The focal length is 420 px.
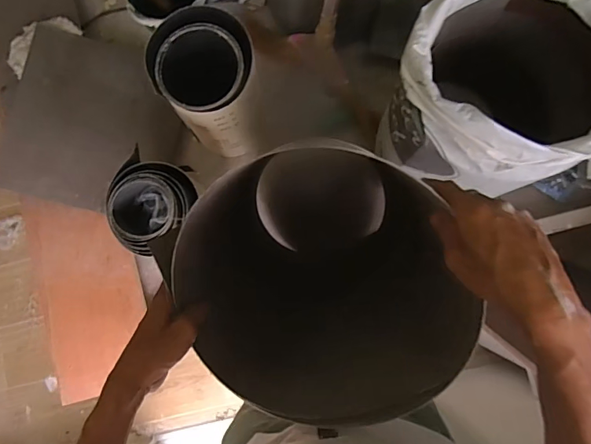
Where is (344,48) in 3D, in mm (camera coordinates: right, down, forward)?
(103, -380, 942)

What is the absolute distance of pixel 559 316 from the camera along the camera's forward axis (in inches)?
12.76

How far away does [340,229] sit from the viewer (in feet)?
3.351

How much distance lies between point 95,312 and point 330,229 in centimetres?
59.2

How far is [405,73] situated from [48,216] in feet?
2.815

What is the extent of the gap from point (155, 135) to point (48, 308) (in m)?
0.489

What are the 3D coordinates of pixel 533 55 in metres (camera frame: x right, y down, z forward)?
(0.435, -0.307, 0.824)

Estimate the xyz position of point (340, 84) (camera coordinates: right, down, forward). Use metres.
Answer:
(0.098, -0.314, 0.980)

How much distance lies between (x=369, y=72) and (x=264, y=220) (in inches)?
16.42

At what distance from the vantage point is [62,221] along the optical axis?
0.980 metres

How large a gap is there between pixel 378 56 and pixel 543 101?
1.132 feet

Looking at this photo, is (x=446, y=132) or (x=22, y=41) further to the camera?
(x=22, y=41)

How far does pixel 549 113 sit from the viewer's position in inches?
33.73

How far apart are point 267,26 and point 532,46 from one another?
605 millimetres

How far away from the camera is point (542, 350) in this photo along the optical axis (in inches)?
12.85

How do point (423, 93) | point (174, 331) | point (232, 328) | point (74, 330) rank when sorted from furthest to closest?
point (74, 330)
point (423, 93)
point (232, 328)
point (174, 331)

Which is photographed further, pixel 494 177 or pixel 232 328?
pixel 494 177

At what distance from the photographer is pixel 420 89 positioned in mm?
638

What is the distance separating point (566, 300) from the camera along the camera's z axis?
0.329m

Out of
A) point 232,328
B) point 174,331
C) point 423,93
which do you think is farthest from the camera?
point 423,93

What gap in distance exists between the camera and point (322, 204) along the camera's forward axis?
3.341 ft

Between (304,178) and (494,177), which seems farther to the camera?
(304,178)

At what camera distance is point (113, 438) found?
0.358m
